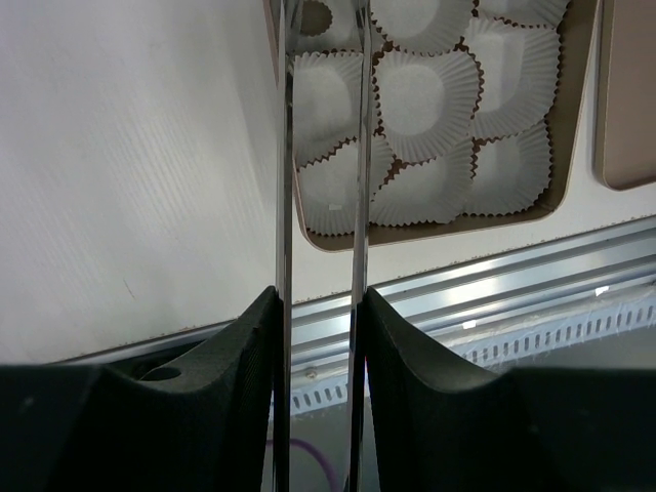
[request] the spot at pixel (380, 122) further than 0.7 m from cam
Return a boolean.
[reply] false
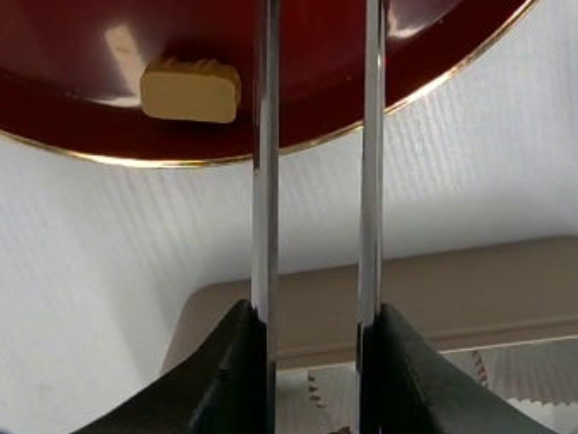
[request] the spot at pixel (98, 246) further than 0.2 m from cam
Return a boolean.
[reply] true
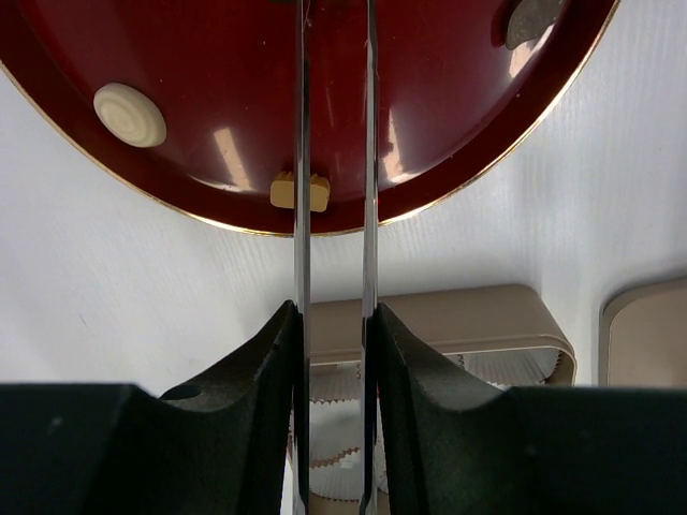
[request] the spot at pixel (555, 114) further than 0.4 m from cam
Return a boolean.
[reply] false
